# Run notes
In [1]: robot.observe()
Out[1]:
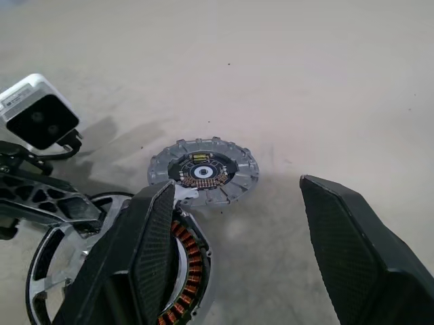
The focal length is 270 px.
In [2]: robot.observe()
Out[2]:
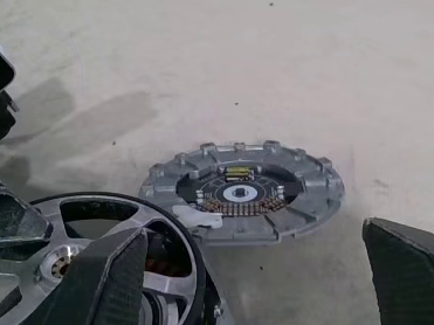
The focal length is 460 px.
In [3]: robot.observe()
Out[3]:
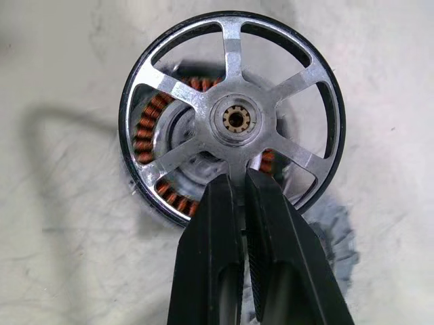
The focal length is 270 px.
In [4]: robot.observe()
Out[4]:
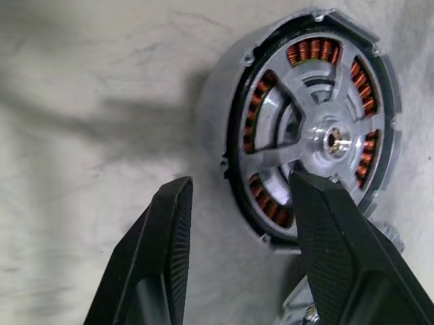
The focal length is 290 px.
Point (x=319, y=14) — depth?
approx. 11.7cm

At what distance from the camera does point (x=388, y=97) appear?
approx. 13.9cm

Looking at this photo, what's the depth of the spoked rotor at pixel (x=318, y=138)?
approx. 11.8cm

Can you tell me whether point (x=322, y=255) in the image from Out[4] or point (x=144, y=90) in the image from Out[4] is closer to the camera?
point (x=322, y=255) in the image from Out[4]

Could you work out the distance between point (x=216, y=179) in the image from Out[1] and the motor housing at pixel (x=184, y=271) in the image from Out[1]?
approx. 7.9cm

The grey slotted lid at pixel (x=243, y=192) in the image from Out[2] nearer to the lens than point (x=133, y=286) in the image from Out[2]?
no

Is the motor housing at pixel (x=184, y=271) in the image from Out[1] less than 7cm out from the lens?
no

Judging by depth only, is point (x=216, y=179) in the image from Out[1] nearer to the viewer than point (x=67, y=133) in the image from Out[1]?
yes

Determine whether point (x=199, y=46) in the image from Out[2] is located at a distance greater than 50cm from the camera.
no

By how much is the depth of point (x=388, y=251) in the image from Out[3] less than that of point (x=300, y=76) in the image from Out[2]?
9.7cm

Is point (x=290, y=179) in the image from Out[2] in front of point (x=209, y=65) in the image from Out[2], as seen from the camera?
yes

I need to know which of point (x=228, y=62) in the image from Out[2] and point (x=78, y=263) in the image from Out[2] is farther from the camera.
point (x=228, y=62) in the image from Out[2]

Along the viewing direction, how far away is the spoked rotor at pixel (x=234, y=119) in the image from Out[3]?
approx. 9.8cm

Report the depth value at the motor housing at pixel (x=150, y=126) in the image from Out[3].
approx. 11.4cm

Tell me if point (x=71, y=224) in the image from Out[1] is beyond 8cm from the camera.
yes

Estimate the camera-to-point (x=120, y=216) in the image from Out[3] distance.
approx. 13.8cm

